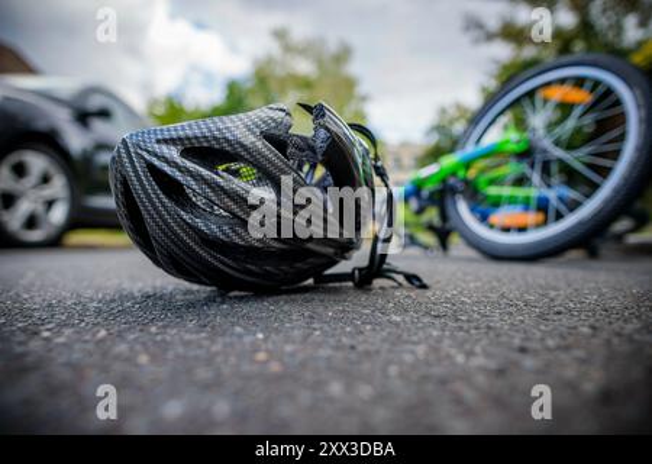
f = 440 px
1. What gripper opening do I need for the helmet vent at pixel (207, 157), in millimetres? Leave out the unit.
21
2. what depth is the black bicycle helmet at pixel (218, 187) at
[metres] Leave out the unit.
0.389
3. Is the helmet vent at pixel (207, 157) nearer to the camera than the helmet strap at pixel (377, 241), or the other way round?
helmet vent
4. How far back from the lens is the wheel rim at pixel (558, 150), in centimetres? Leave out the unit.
78.1
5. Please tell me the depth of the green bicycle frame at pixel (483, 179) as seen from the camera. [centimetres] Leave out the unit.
88.1
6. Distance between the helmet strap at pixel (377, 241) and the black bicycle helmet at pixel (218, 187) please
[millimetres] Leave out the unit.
182
